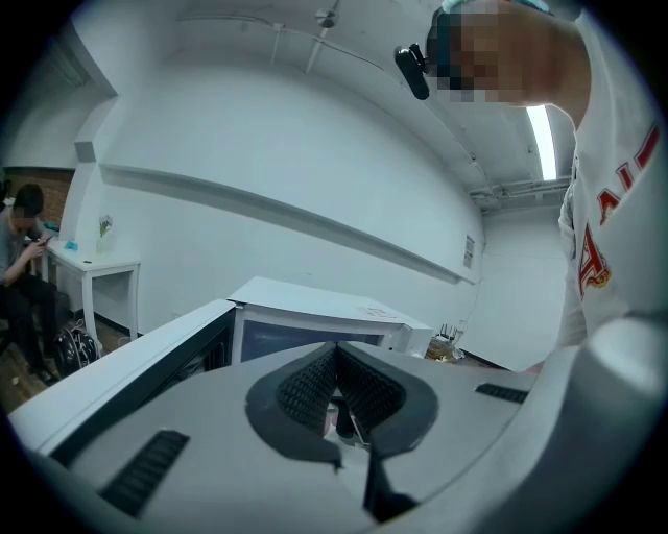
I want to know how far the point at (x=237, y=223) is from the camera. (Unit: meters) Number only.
1.128
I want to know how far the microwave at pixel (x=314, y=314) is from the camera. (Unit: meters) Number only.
0.265
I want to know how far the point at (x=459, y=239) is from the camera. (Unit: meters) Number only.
2.127
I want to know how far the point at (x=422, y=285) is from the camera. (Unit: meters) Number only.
2.005
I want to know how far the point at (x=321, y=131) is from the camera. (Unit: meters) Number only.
1.176
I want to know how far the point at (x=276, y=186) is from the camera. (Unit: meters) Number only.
1.087
